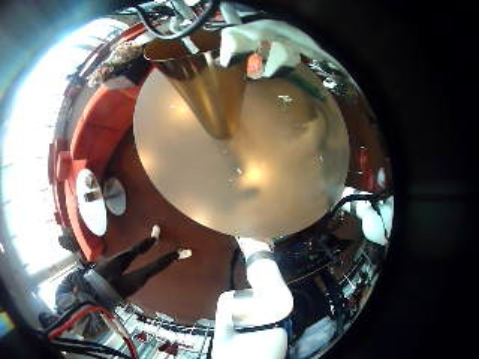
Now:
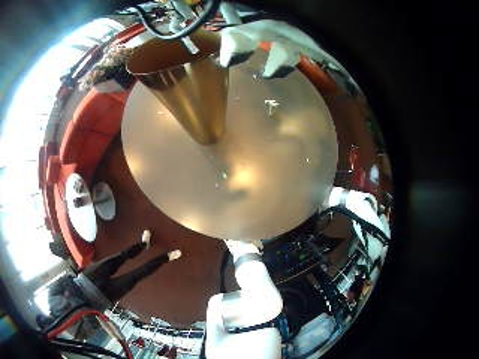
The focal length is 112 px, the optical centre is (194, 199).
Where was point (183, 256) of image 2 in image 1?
[192, 253]
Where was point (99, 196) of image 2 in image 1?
[110, 192]
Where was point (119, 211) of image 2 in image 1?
[129, 207]
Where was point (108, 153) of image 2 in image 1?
[119, 149]
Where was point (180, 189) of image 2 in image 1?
[192, 184]
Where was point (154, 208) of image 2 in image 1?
[165, 204]
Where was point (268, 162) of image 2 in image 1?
[283, 158]
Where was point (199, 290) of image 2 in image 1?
[206, 288]
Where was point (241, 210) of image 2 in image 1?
[254, 207]
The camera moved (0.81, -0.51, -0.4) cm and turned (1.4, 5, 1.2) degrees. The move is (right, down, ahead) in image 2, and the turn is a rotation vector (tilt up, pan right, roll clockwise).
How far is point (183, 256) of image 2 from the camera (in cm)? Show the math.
In image 1: (192, 253)
Lens distortion: small
With the camera's turn undone = (192, 253) rotated by (-1.4, -5, -1.2) degrees = (183, 257)
Disparity in y = 257 − 256 = 1 px, too small to triangulate
Depth by eye ≈ 136.1 cm
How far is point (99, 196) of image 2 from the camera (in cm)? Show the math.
In image 1: (110, 192)
Lens distortion: too large to triangulate
Depth by eye ≈ 135.3 cm
